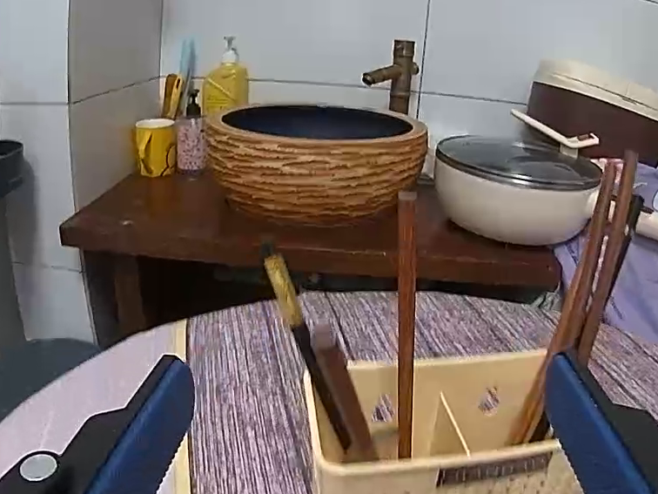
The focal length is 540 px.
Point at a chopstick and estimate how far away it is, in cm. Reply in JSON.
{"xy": [407, 313], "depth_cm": 21.3}
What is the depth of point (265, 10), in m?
1.090
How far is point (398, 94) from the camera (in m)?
1.070
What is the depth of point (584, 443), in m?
0.092
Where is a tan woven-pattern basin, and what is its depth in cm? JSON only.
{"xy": [306, 179], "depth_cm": 76.6}
